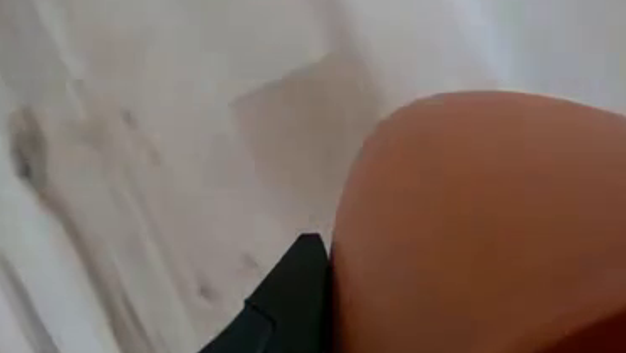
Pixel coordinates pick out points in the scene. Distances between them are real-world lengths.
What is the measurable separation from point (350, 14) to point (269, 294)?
0.13m

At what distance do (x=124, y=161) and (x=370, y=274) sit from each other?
139 millimetres

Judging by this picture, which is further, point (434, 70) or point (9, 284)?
point (9, 284)

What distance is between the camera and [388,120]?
0.18 m

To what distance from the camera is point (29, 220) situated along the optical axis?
20.2 cm

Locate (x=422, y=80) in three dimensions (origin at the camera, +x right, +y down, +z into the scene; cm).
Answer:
(3.6, -3.2, 18.5)

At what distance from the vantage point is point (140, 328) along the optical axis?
20.7cm

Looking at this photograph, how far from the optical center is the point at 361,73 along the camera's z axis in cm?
18.6

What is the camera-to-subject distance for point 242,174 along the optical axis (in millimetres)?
194

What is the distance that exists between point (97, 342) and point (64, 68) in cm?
10.5

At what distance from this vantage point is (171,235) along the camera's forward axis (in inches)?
7.87

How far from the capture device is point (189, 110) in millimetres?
191

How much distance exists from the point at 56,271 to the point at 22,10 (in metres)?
0.10

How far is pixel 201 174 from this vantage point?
19.5 cm

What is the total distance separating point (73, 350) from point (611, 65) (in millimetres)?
219

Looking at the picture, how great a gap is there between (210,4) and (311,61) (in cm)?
4.0

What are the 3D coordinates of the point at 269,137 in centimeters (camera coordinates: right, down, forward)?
(-1.6, -1.4, 19.1)

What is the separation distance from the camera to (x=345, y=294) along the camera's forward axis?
8.5cm

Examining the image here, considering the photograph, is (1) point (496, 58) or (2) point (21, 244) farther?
(2) point (21, 244)

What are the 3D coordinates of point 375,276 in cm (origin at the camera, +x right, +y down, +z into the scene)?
(0.9, 1.5, 8.2)
